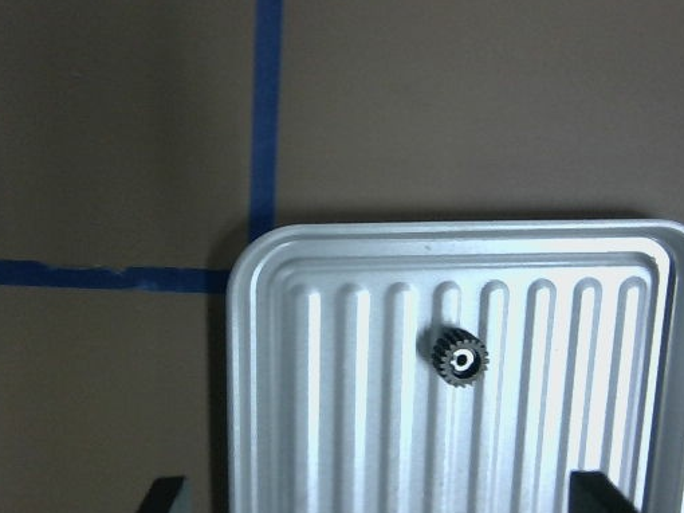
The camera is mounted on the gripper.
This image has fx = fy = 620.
**Question:** Is the spot at [109, 141] less than 460 mm out from the lens?
**Answer:** Yes

**Question:** Is the spot at [150, 230] more than 100 mm from where the picture was taken?
**Answer:** Yes

**Question:** Is the distance from the camera to the spot at [562, 512] smaller than the distance from the camera to the spot at [0, 359]?
**Answer:** No

**Question:** I'd like the distance from the camera to the spot at [427, 329]. In mm, please. Use a full sentence.
**Answer:** The spot at [427, 329] lies at roughly 265 mm from the camera.

**Question:** Range to the spot at [586, 415]? In mm, please. Use a full sentence.
**Answer:** The range from the camera to the spot at [586, 415] is 284 mm.

**Question:** For this image, determine the depth of the spot at [401, 426]. In mm, please. Use a full sentence.
**Answer:** The distance from the camera to the spot at [401, 426] comes out to 273 mm.

